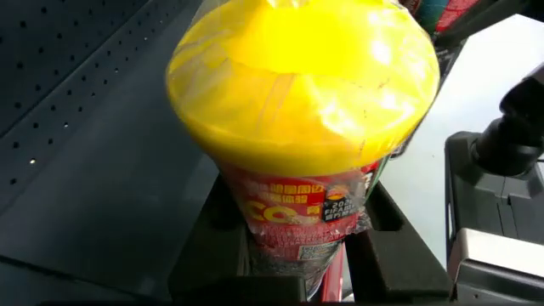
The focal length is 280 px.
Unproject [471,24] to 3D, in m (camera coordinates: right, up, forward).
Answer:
(0.152, 0.103, 0.212)

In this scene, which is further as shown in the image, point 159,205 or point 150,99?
point 150,99

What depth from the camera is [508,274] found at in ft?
1.254

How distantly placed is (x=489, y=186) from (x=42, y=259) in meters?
0.597

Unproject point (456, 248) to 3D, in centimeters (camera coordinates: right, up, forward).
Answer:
(27.3, -13.2, 41.3)

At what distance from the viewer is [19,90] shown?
0.856ft

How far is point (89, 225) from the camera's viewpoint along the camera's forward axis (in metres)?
0.255

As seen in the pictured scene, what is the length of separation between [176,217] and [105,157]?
111mm

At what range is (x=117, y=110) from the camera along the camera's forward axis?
0.345 meters

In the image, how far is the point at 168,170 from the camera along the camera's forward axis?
293mm

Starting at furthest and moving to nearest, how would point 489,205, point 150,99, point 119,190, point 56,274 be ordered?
point 489,205 > point 150,99 > point 119,190 > point 56,274

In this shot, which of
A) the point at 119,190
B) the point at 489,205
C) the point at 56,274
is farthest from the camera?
the point at 489,205

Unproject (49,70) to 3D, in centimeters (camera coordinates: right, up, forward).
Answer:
(-23.0, 9.1, 28.7)

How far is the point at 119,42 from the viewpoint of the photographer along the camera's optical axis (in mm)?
379

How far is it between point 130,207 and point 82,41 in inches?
8.20

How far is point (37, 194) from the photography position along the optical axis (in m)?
0.269

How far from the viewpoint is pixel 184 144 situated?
31.4cm

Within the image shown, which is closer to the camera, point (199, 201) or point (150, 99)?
point (199, 201)

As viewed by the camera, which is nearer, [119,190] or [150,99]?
[119,190]

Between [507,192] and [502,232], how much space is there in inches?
2.92

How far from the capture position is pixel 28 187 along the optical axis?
0.895ft

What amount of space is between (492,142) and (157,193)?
0.504 meters

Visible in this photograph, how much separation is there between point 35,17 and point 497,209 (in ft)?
2.115
